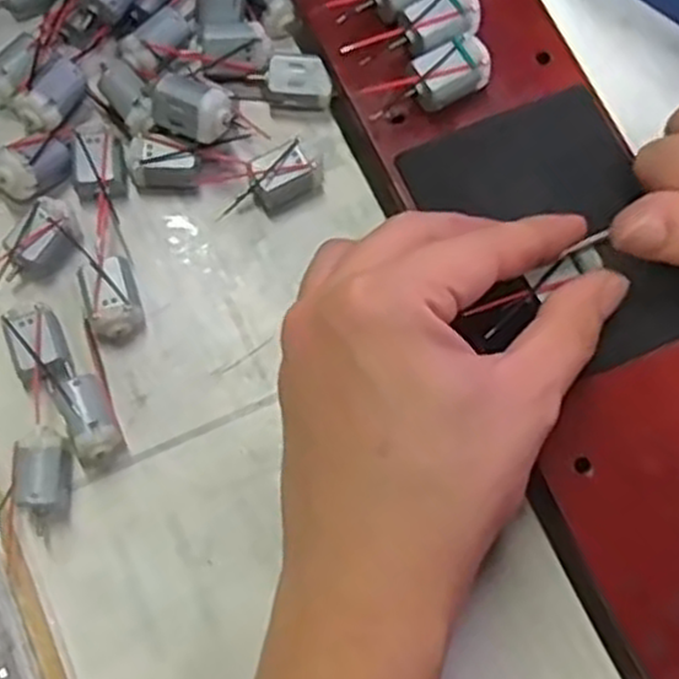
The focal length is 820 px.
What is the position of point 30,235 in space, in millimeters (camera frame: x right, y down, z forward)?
(-114, -38, 297)

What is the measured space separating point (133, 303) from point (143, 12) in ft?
0.408

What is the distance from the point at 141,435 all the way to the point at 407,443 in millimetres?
120

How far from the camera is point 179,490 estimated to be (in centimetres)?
28.8

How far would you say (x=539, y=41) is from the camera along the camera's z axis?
32.0 centimetres

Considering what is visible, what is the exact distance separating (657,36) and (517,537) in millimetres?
214

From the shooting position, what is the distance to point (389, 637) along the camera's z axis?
0.209 m

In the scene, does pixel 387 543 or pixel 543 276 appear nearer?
pixel 387 543

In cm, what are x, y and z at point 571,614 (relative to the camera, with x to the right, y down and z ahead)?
(8.0, 9.5, 28.5)

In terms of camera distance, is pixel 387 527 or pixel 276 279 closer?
pixel 387 527

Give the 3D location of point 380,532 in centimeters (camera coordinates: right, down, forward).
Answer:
(1.0, 5.0, 21.3)

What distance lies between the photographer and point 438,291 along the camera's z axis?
0.230 meters

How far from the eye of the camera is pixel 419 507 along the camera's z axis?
0.212 m

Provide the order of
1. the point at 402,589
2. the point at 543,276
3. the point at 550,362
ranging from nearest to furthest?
the point at 402,589
the point at 550,362
the point at 543,276

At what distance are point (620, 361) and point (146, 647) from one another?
0.185 m

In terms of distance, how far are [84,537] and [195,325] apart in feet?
0.285

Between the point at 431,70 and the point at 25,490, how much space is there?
202 millimetres

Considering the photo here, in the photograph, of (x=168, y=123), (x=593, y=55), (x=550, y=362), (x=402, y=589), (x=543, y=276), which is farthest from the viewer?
(x=593, y=55)

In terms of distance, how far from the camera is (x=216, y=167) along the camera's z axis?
1.067ft

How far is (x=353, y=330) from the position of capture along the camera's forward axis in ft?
0.723

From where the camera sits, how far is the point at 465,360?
229 mm

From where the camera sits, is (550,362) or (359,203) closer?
(550,362)

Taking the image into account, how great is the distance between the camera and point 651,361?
282 millimetres
